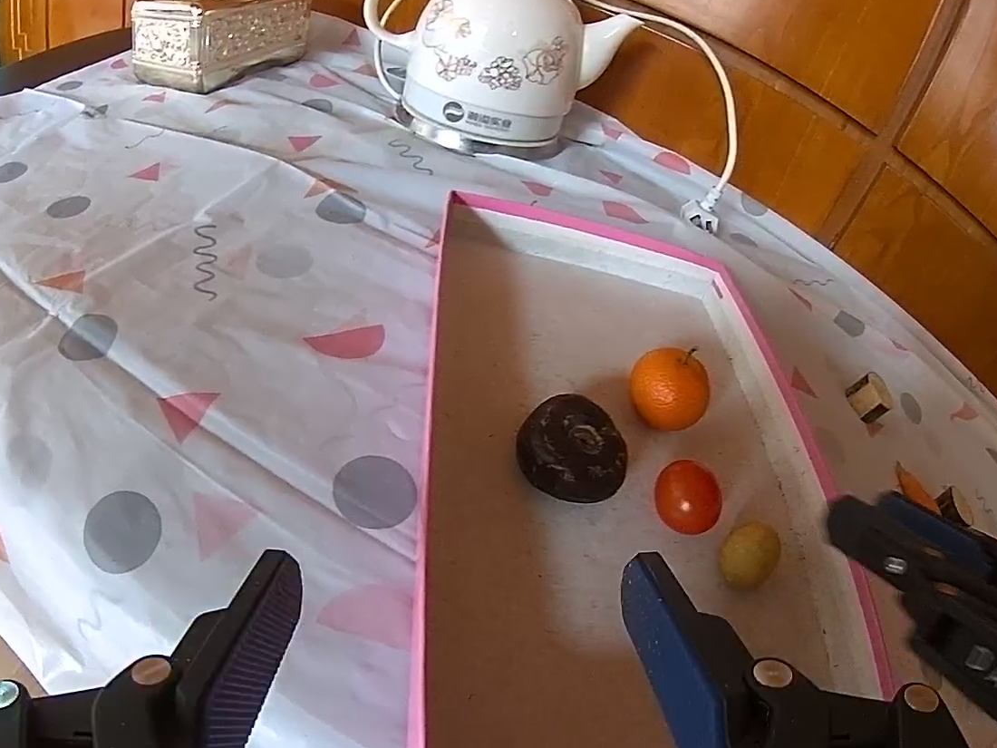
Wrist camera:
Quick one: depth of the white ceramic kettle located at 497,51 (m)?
0.364 m.
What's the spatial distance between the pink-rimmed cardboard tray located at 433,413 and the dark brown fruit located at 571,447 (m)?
0.053 m.
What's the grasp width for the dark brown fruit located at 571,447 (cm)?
4.3 cm.
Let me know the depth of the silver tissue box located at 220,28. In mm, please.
394 mm.
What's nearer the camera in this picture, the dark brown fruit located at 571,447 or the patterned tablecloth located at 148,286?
The dark brown fruit.
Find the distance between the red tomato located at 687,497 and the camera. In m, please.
0.204 m.
